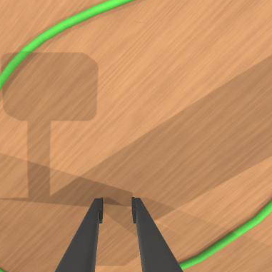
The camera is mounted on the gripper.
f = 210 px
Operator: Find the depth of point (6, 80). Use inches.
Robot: 5.1 inches
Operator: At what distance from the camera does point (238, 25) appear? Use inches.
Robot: 5.4 inches
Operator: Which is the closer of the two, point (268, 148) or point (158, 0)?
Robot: point (158, 0)
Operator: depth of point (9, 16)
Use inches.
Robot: 4.7 inches
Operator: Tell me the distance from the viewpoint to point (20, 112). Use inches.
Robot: 5.4 inches
